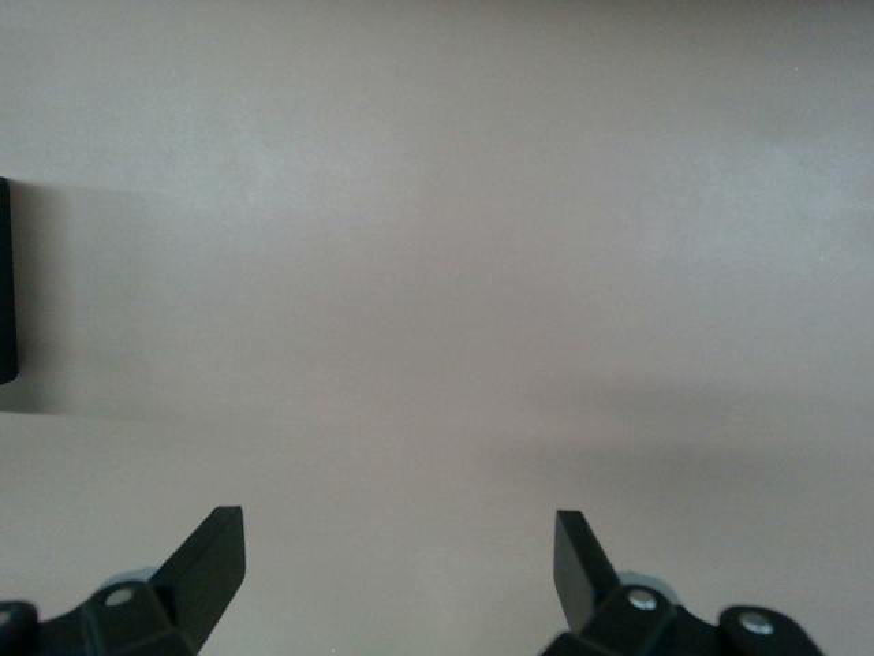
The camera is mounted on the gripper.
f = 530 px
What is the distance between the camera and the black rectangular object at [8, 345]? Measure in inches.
about 22 inches

